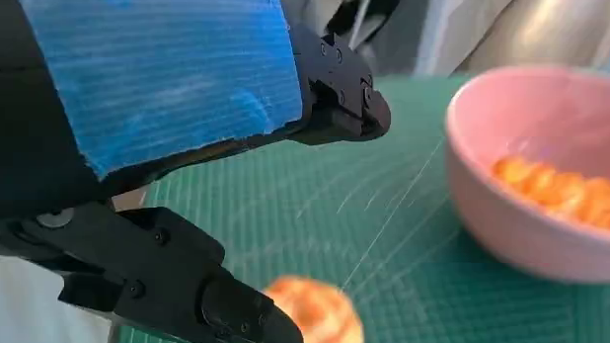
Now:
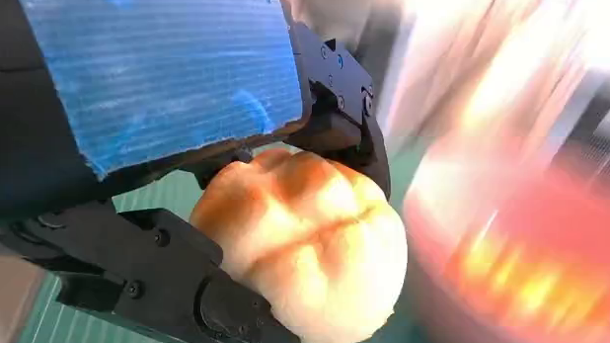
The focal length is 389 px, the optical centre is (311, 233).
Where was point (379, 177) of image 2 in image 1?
moved
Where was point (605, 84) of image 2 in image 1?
out of view
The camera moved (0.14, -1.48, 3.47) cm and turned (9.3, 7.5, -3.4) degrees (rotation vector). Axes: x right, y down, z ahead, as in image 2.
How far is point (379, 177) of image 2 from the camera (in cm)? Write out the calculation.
In image 1: it moved, so can't triangulate
Estimated depth: about 14.2 cm
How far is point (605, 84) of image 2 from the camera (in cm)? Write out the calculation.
In image 1: out of view, so can't triangulate
Estimated depth: about 83.1 cm
